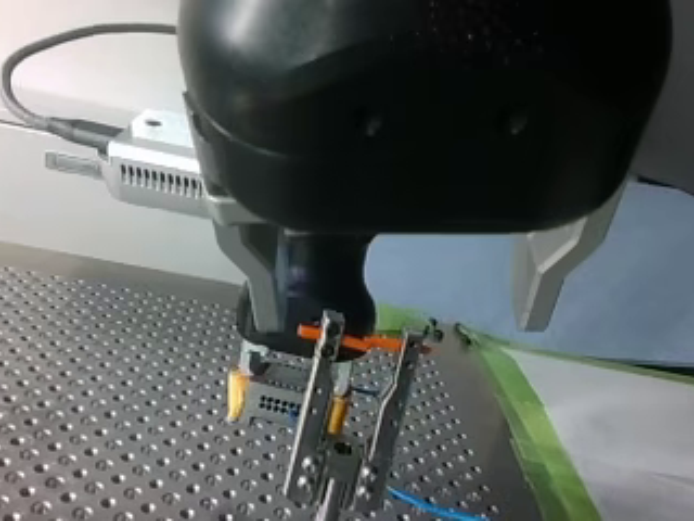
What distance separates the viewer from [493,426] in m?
0.504

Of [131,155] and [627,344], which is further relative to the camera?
[627,344]

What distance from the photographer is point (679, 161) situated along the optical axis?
45.53 inches

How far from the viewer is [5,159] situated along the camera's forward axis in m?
1.059

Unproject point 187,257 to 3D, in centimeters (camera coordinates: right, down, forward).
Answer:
(-27.6, -0.5, 114.5)

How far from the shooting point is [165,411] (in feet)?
1.407

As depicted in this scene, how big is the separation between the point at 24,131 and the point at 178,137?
0.927 m

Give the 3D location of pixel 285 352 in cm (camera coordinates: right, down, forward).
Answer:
(-3.2, 4.8, 34.5)

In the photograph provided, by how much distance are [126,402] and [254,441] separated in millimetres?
88

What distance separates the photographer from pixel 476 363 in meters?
0.615

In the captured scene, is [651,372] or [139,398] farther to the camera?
[651,372]

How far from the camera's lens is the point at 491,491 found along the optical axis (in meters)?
0.421

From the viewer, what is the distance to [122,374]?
0.460 m

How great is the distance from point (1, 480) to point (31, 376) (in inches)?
4.17

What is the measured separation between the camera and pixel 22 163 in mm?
1063

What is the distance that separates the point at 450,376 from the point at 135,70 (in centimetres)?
95.0

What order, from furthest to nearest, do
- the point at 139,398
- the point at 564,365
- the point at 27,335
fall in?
1. the point at 564,365
2. the point at 27,335
3. the point at 139,398
